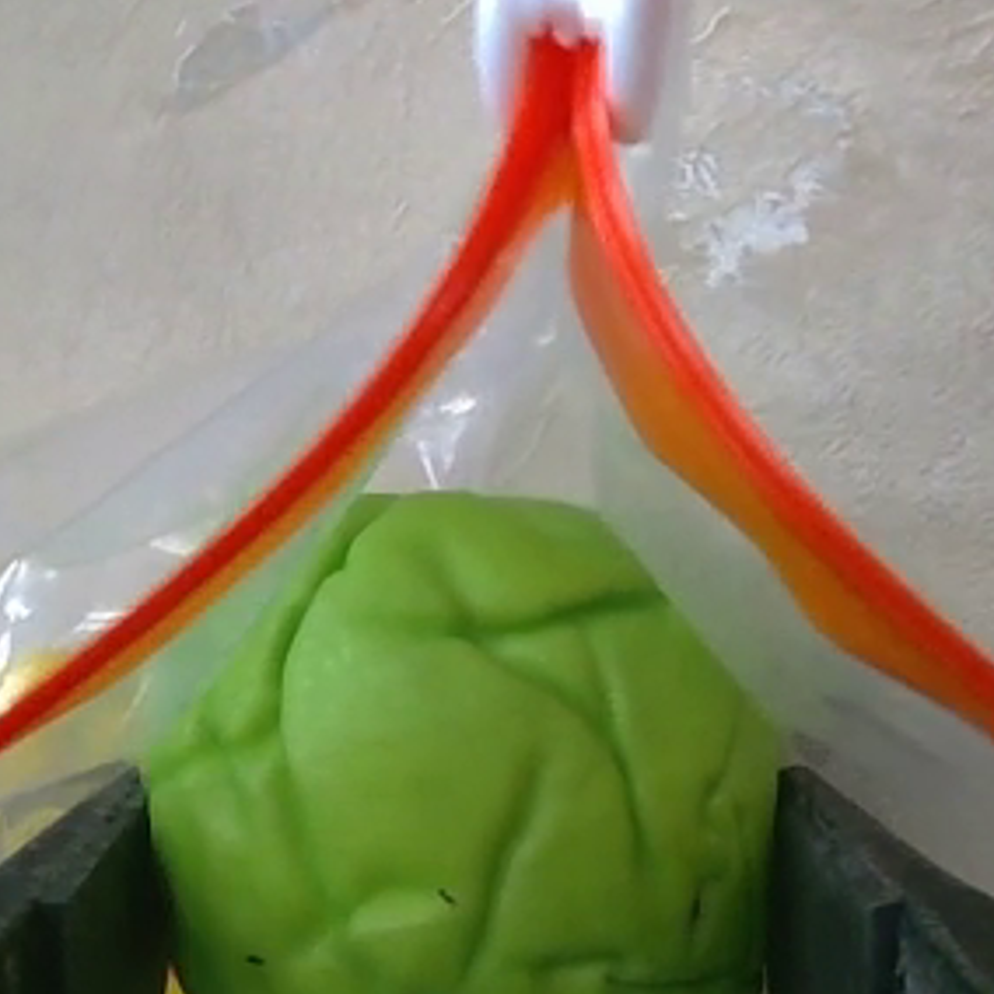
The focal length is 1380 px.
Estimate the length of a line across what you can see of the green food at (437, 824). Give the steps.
True size ≈ 5.8 cm
Edges: (158, 852), (771, 791)
Size in pixels = sqrt((771 - 158)^2 + (852 - 791)^2) = 616 px
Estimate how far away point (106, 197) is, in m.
0.236
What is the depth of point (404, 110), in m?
0.201
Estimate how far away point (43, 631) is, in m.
0.233
